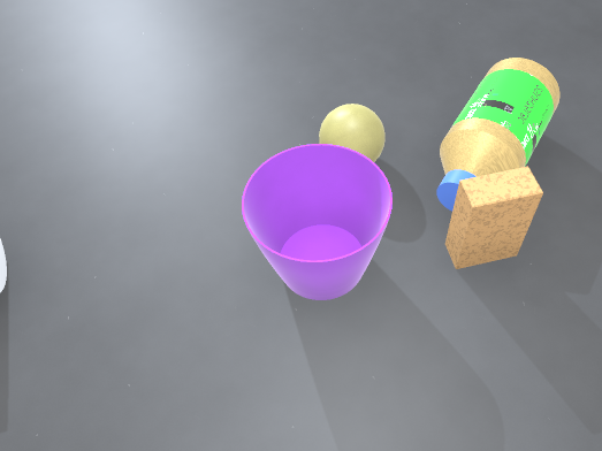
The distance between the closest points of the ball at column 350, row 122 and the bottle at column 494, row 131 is 41 mm.
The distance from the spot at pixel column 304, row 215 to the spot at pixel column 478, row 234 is 121 mm.
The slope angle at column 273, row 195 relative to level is 78°.
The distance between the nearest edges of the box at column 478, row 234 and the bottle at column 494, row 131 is 5 mm.
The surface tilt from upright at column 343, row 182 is 12°.
